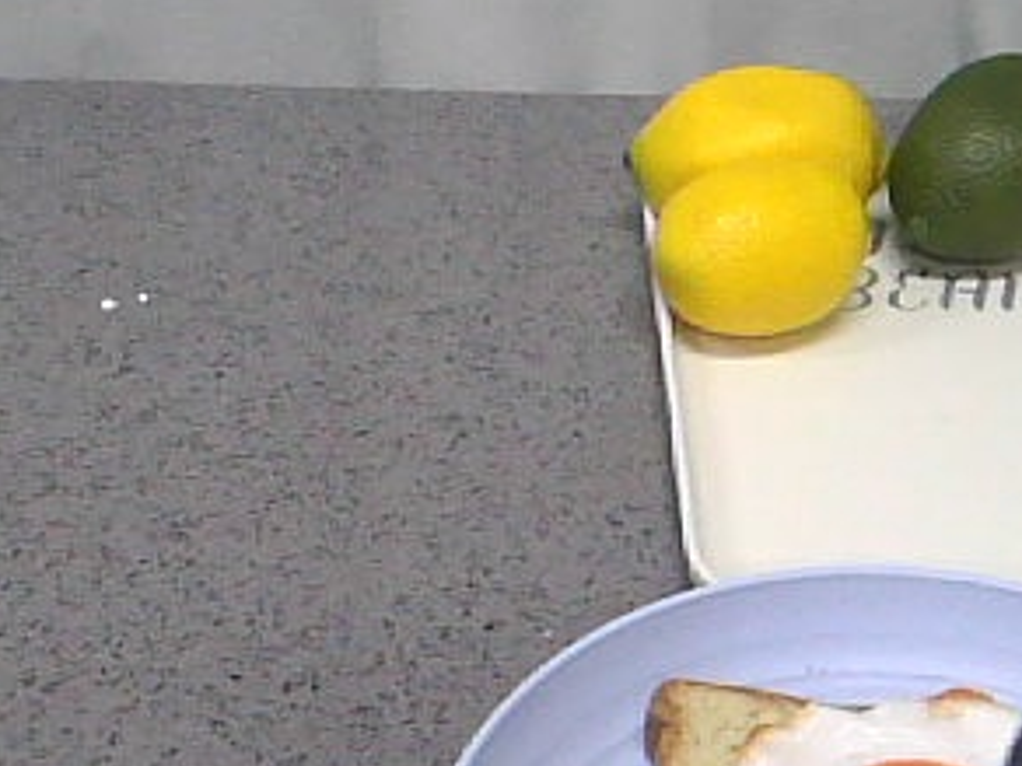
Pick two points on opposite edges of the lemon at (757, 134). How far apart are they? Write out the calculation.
Actual span ≈ 8.4 cm
Opposite edges: (634, 141), (878, 128)
Span in pixels = √((878 - 634)² + (141 - 128)²) = 244 px
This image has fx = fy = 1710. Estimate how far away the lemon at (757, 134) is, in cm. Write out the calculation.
Depth = focal length × actual span / span in pixels = 1710 × 8.4 / 244 = 58.9 cm
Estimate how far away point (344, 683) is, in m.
0.442
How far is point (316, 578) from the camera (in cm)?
47.3
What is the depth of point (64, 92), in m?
0.718
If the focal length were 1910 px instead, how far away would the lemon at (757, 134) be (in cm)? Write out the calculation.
Depth = focal length × actual span / span in pixels = 1910 × 8.4 / 244 = 65.8 cm
